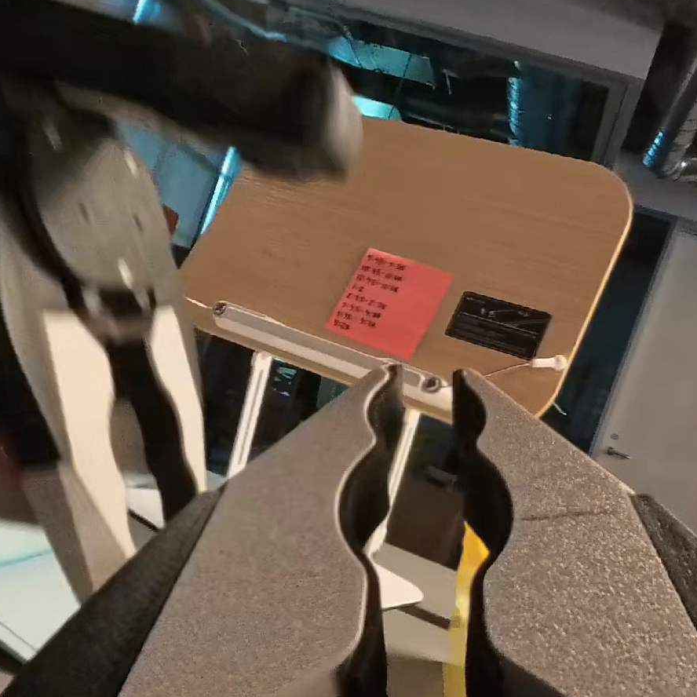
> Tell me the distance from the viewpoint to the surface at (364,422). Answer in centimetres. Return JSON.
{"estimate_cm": 11.1}
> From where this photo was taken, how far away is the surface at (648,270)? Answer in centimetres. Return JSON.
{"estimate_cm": 398.7}
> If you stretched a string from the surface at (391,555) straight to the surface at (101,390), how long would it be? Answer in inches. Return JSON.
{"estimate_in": 17.5}
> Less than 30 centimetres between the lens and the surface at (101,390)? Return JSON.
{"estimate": true}
